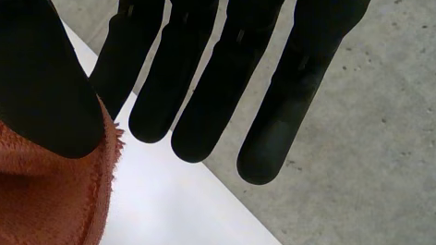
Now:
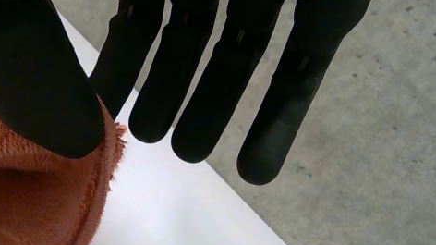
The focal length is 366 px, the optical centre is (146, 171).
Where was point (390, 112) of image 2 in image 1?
[379, 104]
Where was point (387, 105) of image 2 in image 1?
[376, 98]
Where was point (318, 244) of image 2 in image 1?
[308, 238]
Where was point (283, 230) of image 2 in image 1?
[273, 225]
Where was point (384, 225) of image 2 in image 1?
[374, 218]
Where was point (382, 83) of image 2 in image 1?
[372, 76]
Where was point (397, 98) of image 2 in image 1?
[386, 90]
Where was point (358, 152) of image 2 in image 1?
[348, 145]
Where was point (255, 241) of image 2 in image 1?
[246, 235]
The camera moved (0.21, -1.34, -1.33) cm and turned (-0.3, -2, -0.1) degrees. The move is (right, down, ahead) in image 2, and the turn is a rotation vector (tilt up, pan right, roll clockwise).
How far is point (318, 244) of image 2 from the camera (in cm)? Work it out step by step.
Same point in image 1: (308, 238)
Lens distortion: small
Without the rotation = (308, 238) rotated by (0.3, 2, 0.1) degrees = (323, 237)
Shift in y = 237 - 244 = -7 px, too small to triangulate
Depth by eye ~ 61.6 cm
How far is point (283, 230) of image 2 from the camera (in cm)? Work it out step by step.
Same point in image 1: (273, 225)
Lens distortion: small
Without the rotation = (273, 225) rotated by (0.3, 2, 0.1) degrees = (287, 224)
Shift in y = 224 - 230 = -6 px, too small to triangulate
Depth by eye ~ 63.4 cm
